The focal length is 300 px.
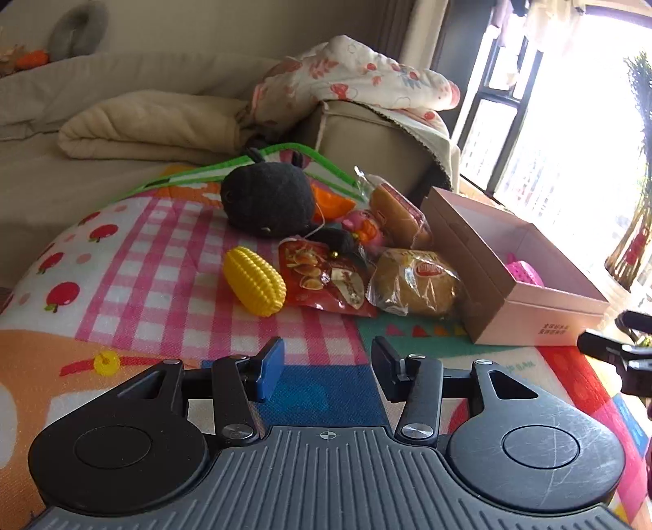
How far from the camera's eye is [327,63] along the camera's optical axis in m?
0.462

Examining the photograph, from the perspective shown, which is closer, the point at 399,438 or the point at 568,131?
the point at 399,438

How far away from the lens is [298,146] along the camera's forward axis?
1.386 feet

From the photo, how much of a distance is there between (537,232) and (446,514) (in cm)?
46.6

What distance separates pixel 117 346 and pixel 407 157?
1.488 ft

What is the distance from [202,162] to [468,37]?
992mm

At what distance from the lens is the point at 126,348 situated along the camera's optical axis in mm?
148

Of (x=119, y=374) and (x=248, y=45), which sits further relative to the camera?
(x=248, y=45)

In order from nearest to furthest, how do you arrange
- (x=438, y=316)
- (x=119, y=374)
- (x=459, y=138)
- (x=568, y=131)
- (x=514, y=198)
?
(x=119, y=374) → (x=438, y=316) → (x=568, y=131) → (x=514, y=198) → (x=459, y=138)

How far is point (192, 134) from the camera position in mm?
516

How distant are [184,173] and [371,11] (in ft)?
3.698

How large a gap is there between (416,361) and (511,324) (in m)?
0.178

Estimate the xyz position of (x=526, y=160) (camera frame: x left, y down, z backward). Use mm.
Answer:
(-1755, -954, -2145)

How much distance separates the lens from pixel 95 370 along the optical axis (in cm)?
12.8

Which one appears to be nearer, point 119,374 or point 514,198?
point 119,374

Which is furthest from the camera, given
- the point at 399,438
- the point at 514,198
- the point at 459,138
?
the point at 459,138

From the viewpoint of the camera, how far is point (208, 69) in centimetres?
76.9

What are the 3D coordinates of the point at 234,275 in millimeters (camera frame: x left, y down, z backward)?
(63, 4, -201)

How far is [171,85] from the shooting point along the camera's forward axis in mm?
759

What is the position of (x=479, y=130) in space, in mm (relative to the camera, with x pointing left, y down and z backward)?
(-1590, -1441, -2653)

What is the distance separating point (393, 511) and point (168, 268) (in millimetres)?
223

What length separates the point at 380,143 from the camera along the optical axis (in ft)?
1.421

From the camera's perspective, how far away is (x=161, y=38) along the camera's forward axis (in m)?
0.784
